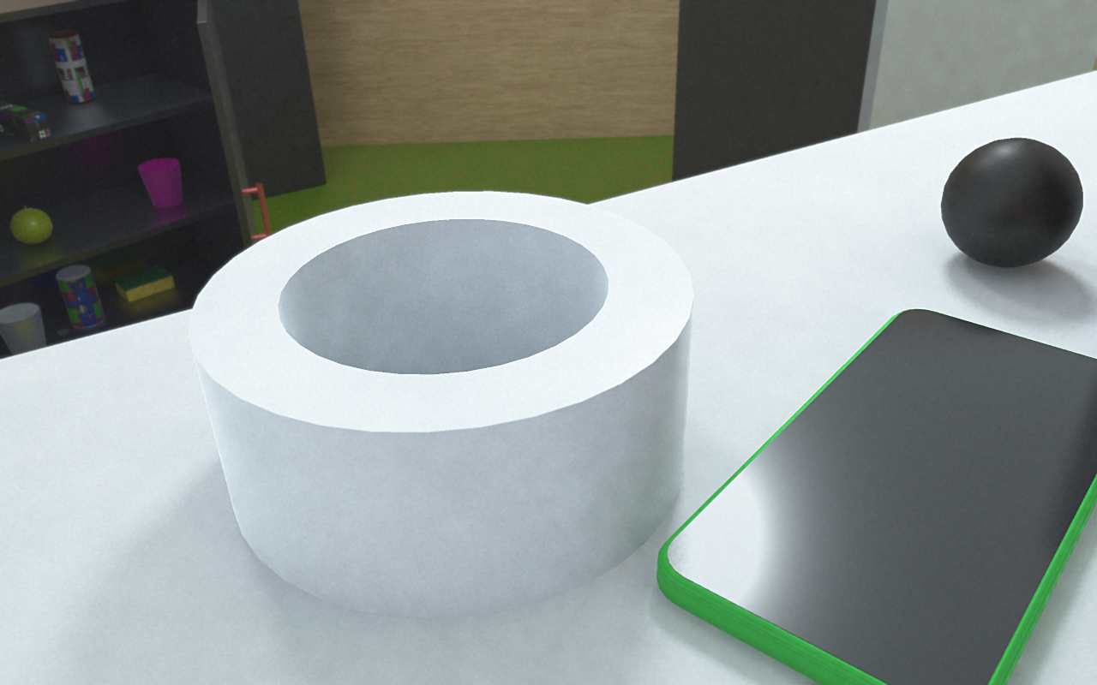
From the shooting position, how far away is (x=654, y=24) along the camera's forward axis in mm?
2840

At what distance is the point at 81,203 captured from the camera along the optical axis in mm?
2039

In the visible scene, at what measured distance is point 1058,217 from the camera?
0.982 feet

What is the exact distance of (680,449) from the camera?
0.728 feet

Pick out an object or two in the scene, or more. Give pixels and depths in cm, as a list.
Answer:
- ball [1011,202]: 29.9 cm

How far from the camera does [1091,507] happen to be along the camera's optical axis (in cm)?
21.1

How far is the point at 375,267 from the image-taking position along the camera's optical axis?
25.3 centimetres

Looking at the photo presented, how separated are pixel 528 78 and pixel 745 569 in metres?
2.85

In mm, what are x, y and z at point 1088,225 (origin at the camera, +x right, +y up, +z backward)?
(199, 43, -352)

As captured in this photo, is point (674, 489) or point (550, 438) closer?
point (550, 438)

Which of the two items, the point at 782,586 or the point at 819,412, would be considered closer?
the point at 782,586

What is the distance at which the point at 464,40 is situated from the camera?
112.44 inches

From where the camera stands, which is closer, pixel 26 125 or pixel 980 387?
pixel 980 387

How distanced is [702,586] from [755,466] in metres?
0.04

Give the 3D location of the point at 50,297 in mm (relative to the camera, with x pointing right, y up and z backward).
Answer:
(-1090, 99, -2090)

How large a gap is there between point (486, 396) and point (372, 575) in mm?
46

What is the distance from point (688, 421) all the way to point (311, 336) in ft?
0.33

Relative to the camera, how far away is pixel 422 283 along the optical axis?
262 millimetres
